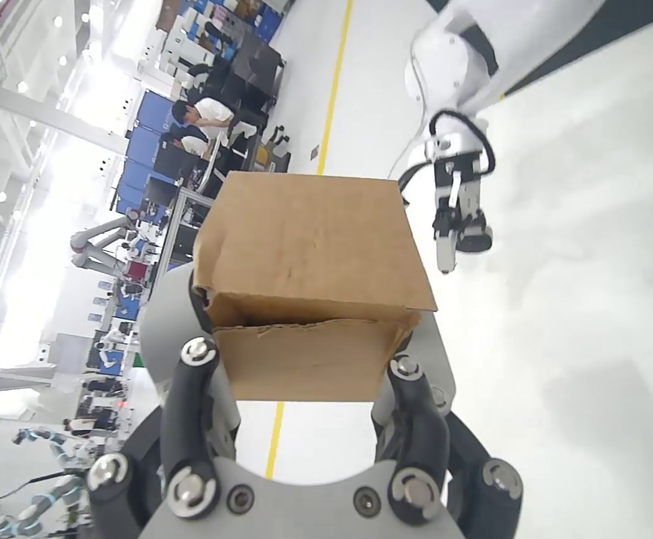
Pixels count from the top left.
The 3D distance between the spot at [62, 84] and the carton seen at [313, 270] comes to 29.7 feet.
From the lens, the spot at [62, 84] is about 19.4 feet away.
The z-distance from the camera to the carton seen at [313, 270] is 0.3 feet.
